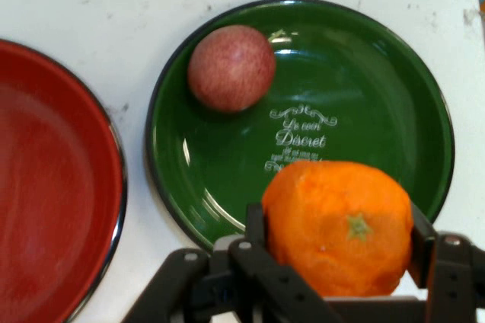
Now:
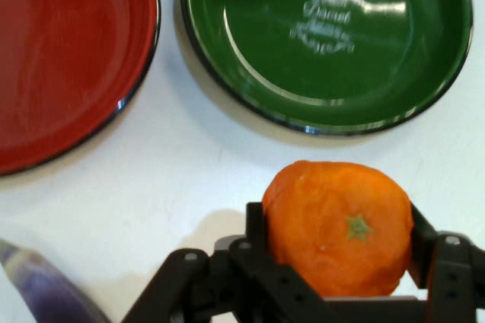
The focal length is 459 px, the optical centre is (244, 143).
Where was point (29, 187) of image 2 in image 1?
out of view
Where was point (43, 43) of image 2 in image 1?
[11, 216]
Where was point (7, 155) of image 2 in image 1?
out of view
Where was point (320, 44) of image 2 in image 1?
hidden
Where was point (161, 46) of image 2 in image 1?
[131, 199]
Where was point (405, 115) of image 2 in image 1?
hidden
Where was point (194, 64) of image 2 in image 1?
[169, 214]
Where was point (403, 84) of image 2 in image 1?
hidden
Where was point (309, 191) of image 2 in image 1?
moved
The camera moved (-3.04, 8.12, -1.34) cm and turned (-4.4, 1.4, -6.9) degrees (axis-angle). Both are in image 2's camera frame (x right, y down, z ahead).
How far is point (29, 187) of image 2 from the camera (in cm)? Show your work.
Match in image 1: out of view, so can't triangulate
Depth by eye ≈ 32.8 cm
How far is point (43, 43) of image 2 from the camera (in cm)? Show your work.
Match in image 1: (11, 216)
Lens distortion: small
With the camera's turn undone = (11, 216) rotated by (4.4, -1.4, 6.9) degrees = (-7, 152)
Shift in y = 152 - 43 = 109 px
Pixels from centre = 152 - 143 = 9 px
Depth = (focal length × move down - pixels from centre × move ahead) / shift = (459 × 8.12 - 9 × (-1.34)) / 109 = (3727.08 - (-12.06)) / 109 = 3739.14 / 109 = 34.3 cm
